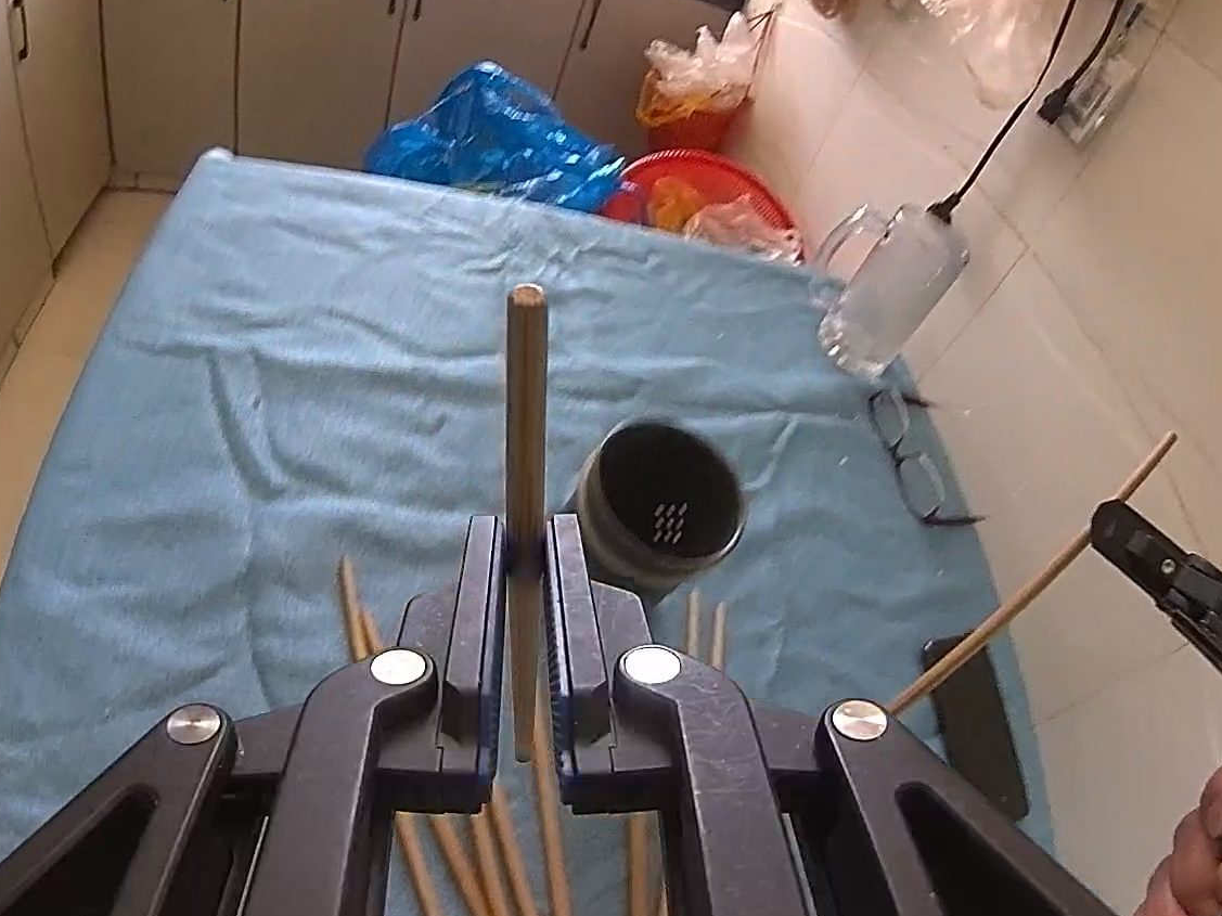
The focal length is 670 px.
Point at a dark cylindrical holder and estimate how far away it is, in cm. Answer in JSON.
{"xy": [659, 503], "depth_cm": 34.1}
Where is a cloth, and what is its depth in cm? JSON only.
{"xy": [292, 390], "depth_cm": 40.2}
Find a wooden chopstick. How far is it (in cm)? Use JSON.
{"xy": [431, 904], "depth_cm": 22.7}
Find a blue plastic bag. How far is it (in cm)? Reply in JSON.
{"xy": [490, 131], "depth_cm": 89.1}
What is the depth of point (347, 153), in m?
1.49
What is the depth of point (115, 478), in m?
0.33
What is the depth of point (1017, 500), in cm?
55.4
